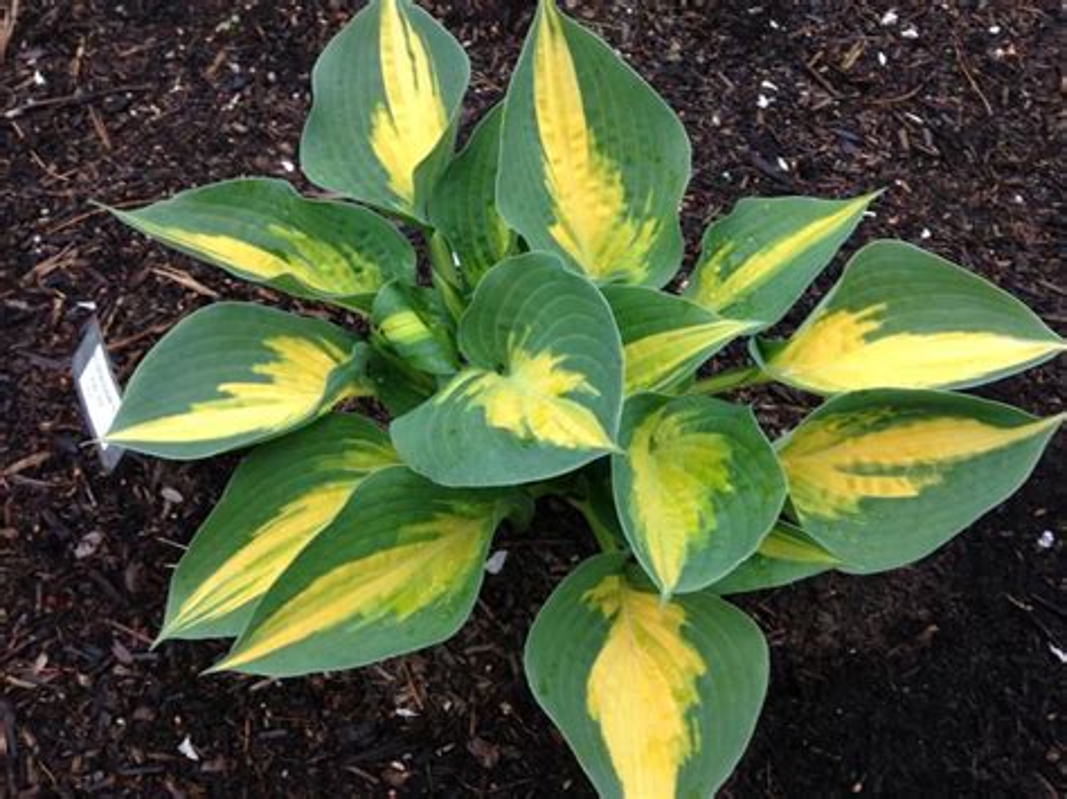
Between the plant tag stake at (97, 392) and the green leaf at (282, 239), how far is it (inches)? Round it. Just the number. 5
The variegated leaf at (374, 579): how long (inches)? Round it. Just the number. 6
In this picture, how far from the camera is the green leaf at (282, 239) (inches)? Round it. Just the number. 36
Checking: how far is the plant tag stake from my camera right now (inches)? Round it. Just the number. 37
